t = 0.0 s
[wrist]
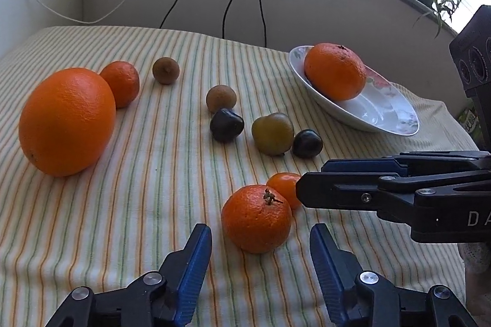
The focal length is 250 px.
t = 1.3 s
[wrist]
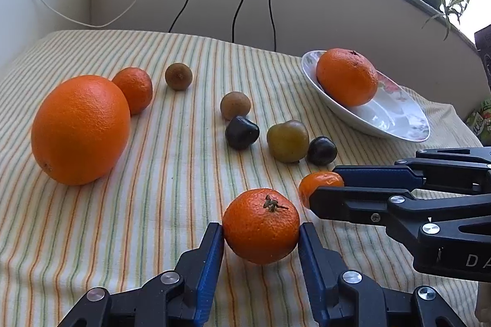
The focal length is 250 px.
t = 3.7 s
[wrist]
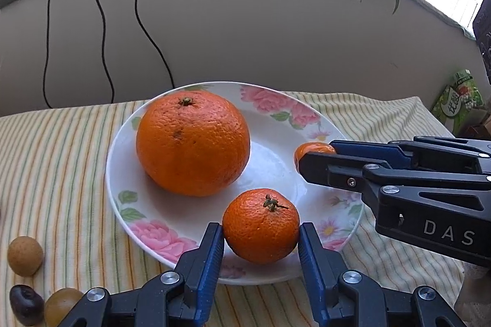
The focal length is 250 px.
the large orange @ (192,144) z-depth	13 centimetres
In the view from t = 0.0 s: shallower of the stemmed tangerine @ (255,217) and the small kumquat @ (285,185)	the stemmed tangerine
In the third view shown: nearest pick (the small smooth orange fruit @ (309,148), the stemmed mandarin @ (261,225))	the stemmed mandarin
